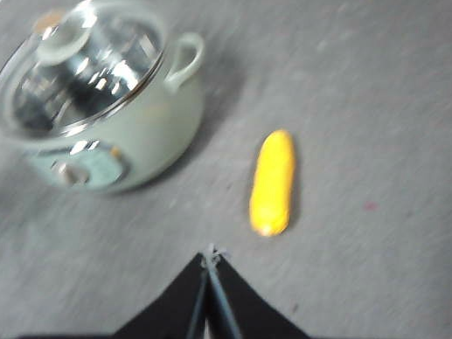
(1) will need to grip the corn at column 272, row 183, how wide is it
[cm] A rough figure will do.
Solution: 4
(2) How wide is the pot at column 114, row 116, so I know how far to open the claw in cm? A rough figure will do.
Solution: 26
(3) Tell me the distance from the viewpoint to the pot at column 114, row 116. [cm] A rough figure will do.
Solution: 41
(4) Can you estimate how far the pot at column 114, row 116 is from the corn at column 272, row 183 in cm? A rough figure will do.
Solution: 18
